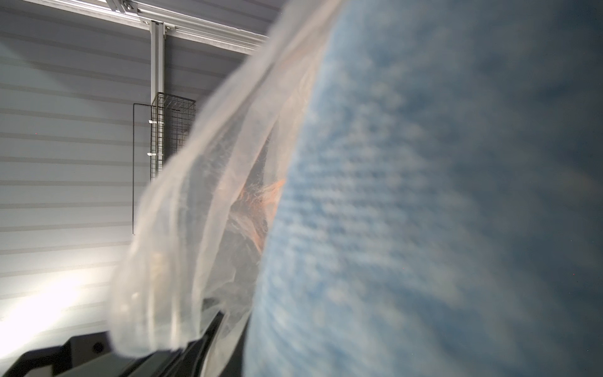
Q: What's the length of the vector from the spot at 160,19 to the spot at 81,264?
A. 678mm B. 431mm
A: A. 678mm
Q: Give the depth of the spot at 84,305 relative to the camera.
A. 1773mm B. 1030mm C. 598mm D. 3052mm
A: C. 598mm
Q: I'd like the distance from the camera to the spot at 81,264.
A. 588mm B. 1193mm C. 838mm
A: A. 588mm
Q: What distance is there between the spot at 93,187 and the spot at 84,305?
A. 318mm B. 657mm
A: A. 318mm
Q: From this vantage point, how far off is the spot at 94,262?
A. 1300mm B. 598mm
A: B. 598mm
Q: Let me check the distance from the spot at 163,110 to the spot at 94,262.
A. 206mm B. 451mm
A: B. 451mm
